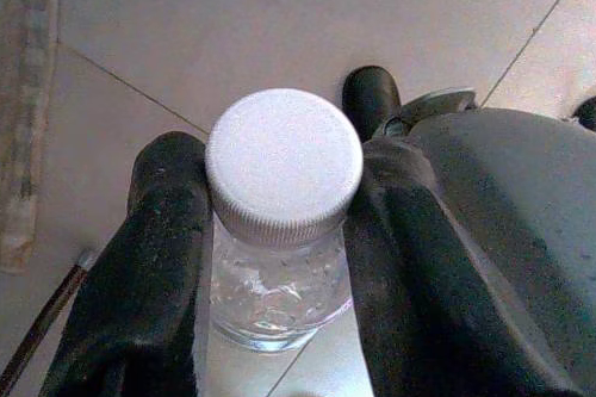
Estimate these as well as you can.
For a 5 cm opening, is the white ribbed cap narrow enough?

Yes

